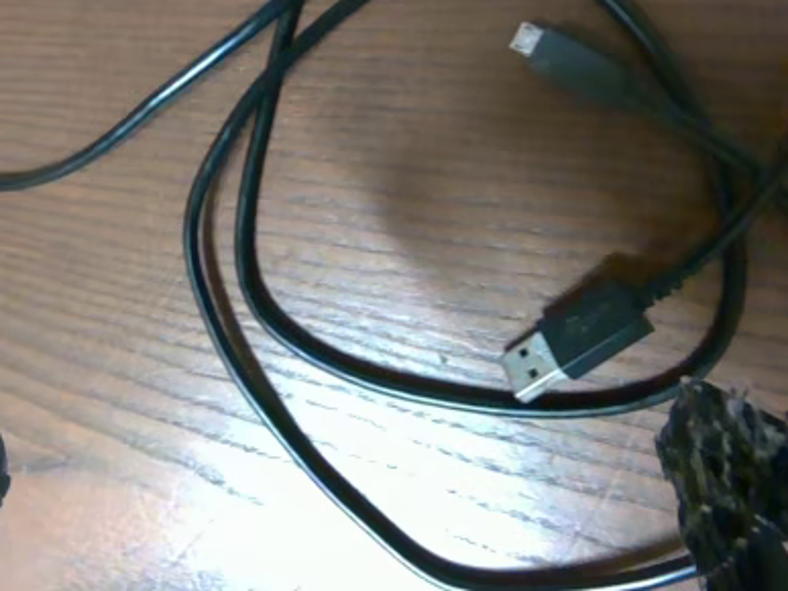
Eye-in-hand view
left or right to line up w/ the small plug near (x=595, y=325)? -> Confirmed: right.
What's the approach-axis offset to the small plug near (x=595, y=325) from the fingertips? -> About 49 mm.
